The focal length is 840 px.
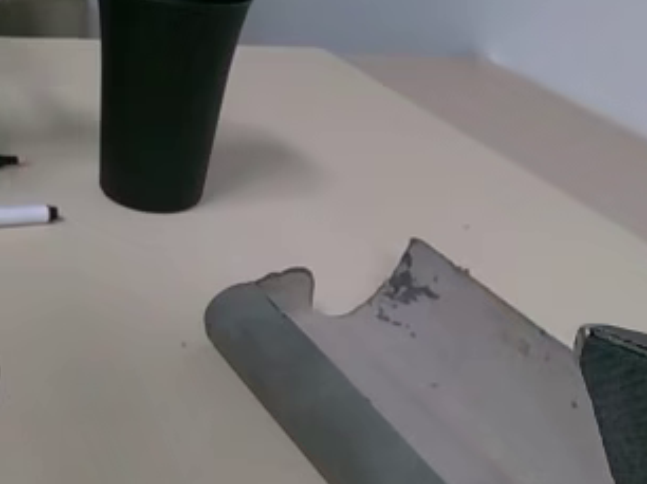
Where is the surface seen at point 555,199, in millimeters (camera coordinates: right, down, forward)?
(161, -28, 621)

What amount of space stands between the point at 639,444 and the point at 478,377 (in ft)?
0.974

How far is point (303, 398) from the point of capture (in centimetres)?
30.9

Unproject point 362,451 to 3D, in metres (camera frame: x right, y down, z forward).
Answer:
(0.013, 0.072, 0.285)

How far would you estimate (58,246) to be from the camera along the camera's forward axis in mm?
412

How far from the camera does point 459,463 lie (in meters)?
0.329

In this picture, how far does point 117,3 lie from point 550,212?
33.3 cm

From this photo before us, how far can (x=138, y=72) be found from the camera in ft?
1.358

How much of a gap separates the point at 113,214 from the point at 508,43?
1.776 feet

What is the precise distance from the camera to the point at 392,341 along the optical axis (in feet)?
1.290

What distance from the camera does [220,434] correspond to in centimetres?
31.5

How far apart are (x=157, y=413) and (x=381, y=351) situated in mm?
113

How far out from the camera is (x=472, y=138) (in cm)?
71.3

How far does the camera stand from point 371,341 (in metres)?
0.389

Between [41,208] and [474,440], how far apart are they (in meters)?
0.246

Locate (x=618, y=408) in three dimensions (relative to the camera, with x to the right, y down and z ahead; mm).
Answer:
(32, 18, 95)

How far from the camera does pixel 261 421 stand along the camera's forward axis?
0.326 m

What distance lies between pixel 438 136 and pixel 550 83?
199 millimetres
